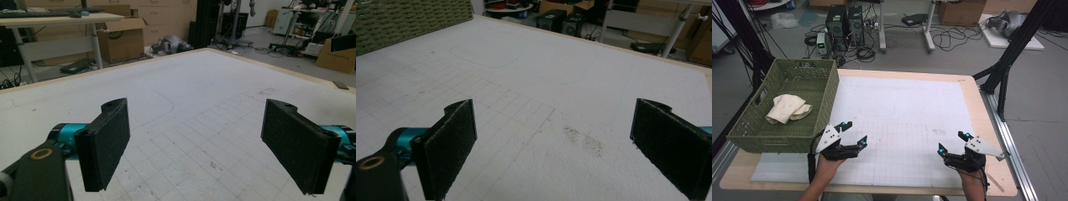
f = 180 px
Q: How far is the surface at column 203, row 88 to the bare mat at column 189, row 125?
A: 5.2 inches
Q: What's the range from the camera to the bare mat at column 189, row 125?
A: 10.6 inches
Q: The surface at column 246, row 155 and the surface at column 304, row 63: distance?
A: 123.1 inches
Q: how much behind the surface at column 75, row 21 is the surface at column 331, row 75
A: 41.8 inches
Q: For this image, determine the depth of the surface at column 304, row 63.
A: 106.2 inches
